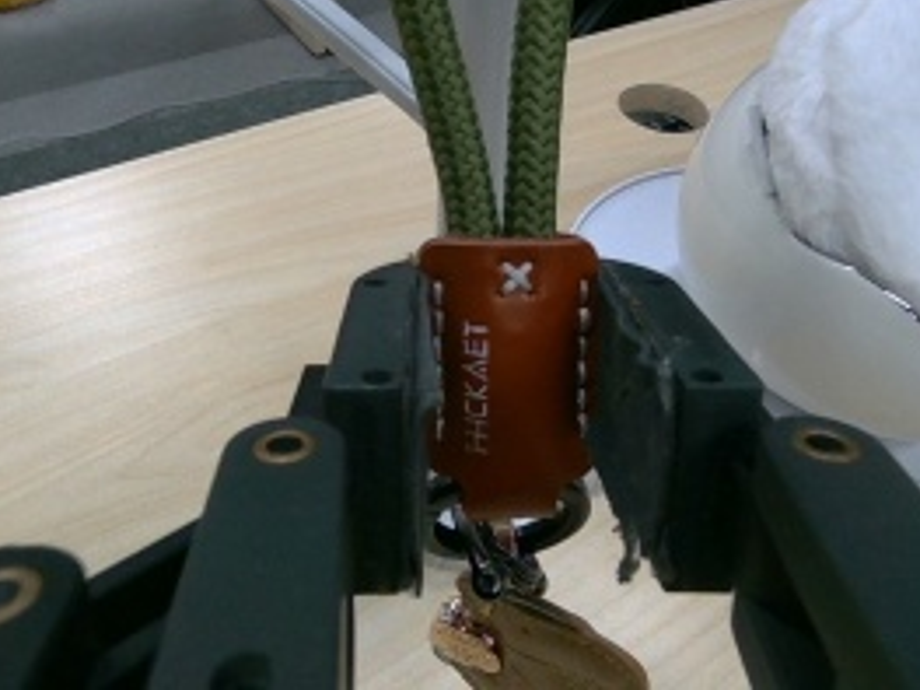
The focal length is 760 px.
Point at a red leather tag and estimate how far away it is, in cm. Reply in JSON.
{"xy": [512, 281], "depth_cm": 9.3}
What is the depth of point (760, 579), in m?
0.07
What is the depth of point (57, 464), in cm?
24.2
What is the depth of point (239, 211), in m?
0.33
